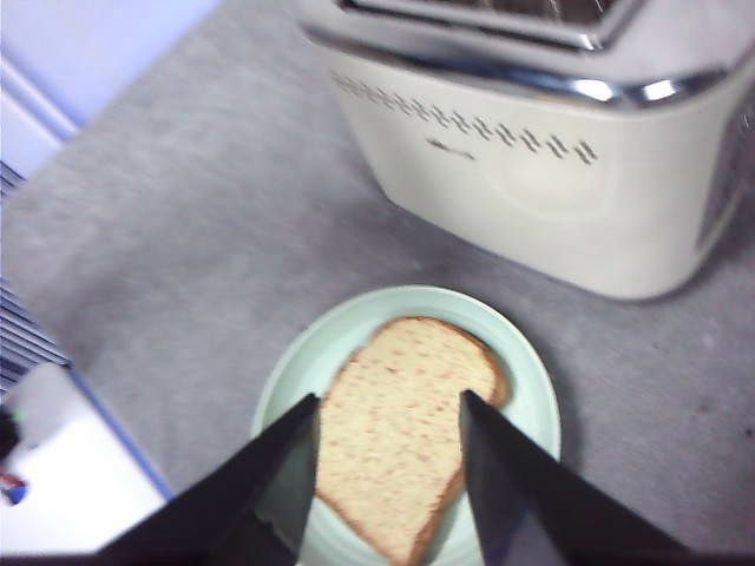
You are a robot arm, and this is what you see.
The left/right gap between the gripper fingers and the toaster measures 0.083 m right.
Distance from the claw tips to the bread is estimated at 0.224 m.
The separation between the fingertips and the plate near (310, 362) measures 0.280 m.
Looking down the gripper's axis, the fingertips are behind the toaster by 0.140 m.
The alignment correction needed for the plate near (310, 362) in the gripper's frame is 0.057 m left and 0.128 m down.
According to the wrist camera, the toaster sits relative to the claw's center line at 0.047 m up.
